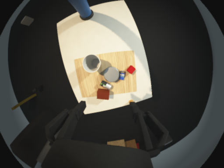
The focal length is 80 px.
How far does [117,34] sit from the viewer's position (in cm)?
37.1

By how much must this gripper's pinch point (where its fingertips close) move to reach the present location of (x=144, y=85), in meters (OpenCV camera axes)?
(0.216, -0.032, 0.321)

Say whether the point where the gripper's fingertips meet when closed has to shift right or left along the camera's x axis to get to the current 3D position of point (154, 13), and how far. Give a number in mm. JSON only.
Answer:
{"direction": "right", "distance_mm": 800}

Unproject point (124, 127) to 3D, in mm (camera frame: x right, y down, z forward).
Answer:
(285, 971, 1460)

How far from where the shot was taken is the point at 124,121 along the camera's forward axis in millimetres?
1397

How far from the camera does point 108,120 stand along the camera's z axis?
54.53 inches

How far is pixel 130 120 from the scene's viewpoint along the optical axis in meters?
1.398

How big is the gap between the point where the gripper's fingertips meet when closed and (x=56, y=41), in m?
1.516

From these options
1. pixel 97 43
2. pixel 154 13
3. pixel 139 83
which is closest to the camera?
pixel 97 43

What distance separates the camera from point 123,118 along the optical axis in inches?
54.16

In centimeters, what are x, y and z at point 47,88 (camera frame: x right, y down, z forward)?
(-137.5, 8.9, 119.8)

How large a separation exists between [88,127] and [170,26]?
9.075ft

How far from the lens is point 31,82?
1153 mm

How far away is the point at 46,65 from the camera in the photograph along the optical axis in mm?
1066

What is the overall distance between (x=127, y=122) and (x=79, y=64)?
145.5 centimetres

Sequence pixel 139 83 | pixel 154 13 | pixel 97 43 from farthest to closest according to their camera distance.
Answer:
pixel 154 13 → pixel 139 83 → pixel 97 43

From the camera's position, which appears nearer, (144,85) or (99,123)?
(144,85)

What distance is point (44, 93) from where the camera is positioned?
1.236 meters

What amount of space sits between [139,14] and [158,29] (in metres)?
0.420

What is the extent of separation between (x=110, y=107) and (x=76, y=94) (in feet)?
0.811

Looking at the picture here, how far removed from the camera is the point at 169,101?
1297mm

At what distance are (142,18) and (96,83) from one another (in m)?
1.330

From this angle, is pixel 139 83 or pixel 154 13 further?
pixel 154 13

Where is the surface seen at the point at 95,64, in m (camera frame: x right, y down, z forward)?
(-0.094, -0.114, 0.414)

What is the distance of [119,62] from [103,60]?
3.65 inches

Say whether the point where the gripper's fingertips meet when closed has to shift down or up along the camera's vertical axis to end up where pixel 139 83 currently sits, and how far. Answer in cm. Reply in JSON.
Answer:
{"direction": "up", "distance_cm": 4.3}
